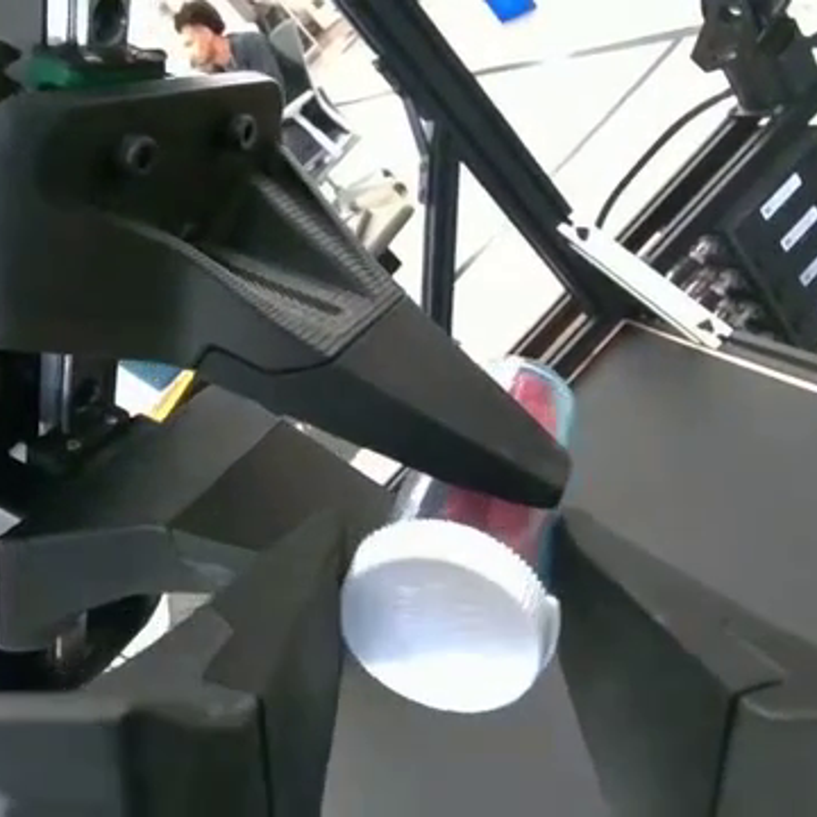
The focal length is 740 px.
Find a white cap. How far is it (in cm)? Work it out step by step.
Location: (452, 613)
Endpoints: (351, 568), (545, 665)
Size in the image = √((545 - 351)² + (665 - 568)²) = 217 px
Physical size ≈ 2.6 cm
Depth = focal length · physical size / size in the image = 740 · 2.6 / 217 = 8.9 cm
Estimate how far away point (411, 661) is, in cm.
9.1
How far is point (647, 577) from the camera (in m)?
0.082
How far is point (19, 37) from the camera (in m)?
0.097
